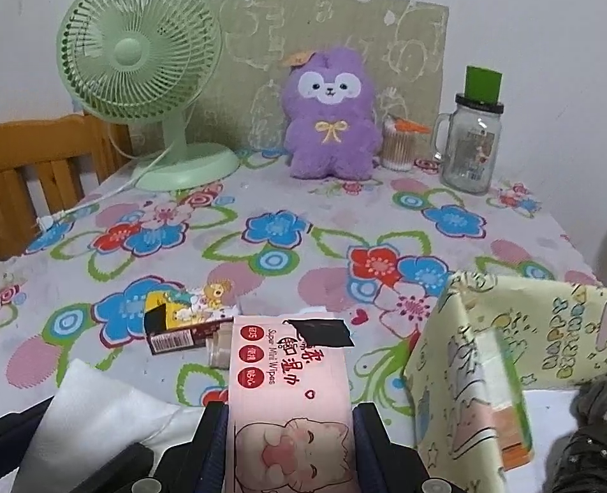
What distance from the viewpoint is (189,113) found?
2.201 feet

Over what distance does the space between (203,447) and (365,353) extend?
21.0 cm

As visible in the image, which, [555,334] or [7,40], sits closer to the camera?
[555,334]

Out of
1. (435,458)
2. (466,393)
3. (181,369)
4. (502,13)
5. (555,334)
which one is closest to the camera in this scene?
(466,393)

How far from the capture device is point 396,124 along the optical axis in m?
0.571

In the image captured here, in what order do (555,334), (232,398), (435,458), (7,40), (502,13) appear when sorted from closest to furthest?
(232,398) → (435,458) → (555,334) → (502,13) → (7,40)

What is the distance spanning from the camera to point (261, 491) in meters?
0.094

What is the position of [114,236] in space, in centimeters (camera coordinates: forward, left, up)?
(43.7, 22.7, 1.9)

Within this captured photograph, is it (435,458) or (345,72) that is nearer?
(435,458)

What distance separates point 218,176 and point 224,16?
0.290 meters

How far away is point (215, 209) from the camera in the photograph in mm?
485

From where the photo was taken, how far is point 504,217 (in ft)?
1.615

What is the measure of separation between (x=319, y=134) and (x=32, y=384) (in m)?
0.461

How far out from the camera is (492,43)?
552 millimetres

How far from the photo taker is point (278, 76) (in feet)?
2.064

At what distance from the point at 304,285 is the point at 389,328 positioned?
8.8 cm

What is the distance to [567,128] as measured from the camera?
0.600 metres

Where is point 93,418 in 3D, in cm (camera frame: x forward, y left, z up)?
(11.7, 7.6, -5.9)

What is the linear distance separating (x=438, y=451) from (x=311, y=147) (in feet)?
1.490

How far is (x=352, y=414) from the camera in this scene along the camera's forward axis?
0.113 m

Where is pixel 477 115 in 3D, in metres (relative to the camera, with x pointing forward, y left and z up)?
(0.496, -0.241, 0.193)

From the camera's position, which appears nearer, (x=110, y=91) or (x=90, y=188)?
(x=110, y=91)

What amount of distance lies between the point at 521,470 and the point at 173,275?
335 mm
